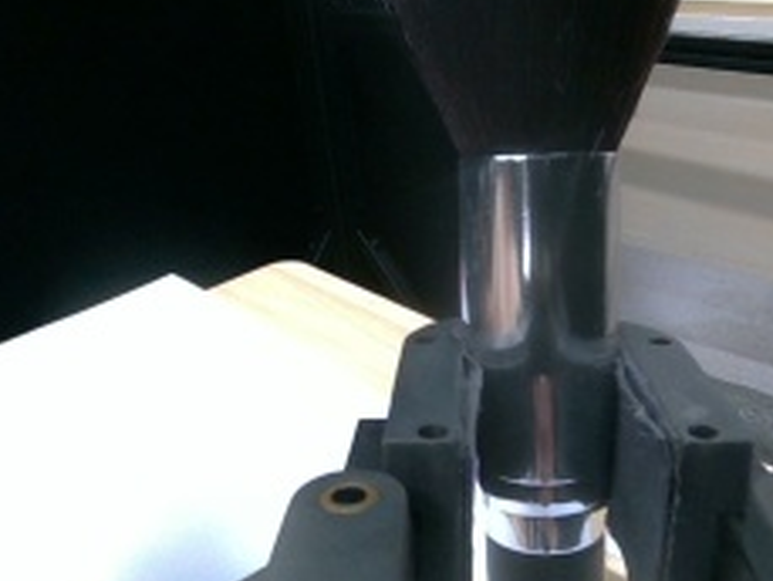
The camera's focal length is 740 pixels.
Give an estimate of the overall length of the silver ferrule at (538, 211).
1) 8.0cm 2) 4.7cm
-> 2)
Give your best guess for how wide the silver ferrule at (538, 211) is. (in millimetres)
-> 17mm
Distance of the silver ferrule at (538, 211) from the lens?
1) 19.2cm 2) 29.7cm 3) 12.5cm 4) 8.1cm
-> 4)
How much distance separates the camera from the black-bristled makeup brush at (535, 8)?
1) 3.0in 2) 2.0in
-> 1)
